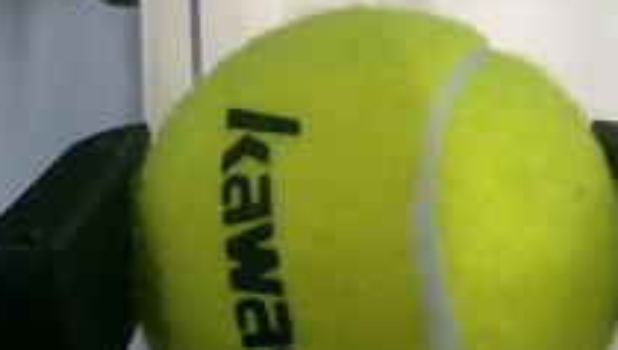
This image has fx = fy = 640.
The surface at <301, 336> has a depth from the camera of 2.8 inches.
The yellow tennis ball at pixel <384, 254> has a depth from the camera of 2.7 inches.
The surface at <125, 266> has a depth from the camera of 3.5 inches.
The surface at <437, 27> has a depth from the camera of 3.2 inches.
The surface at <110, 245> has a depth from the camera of 3.3 inches.
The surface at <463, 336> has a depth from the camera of 2.7 inches.
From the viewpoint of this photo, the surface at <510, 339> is 2.8 inches away.
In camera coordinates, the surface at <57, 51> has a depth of 11.7 inches.
